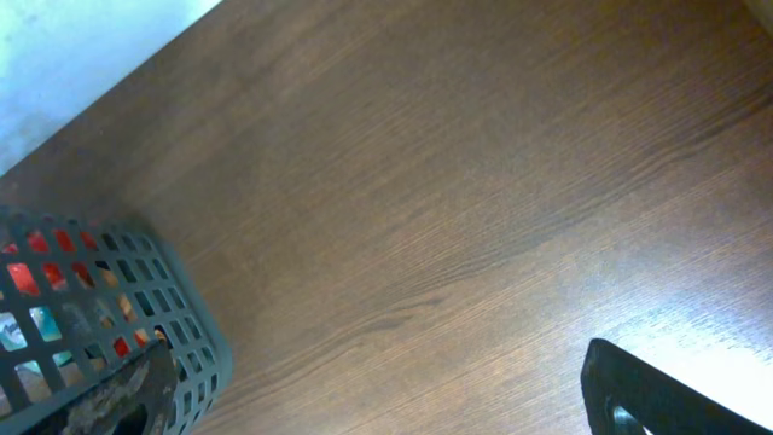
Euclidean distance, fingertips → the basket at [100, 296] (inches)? 13.0 inches
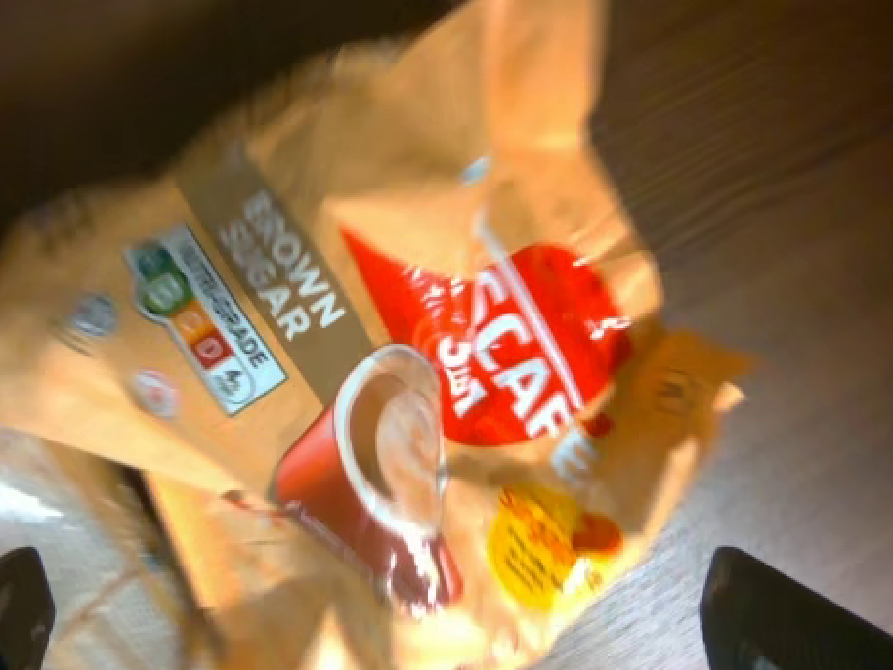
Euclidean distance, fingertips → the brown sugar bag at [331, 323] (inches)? 3.1 inches
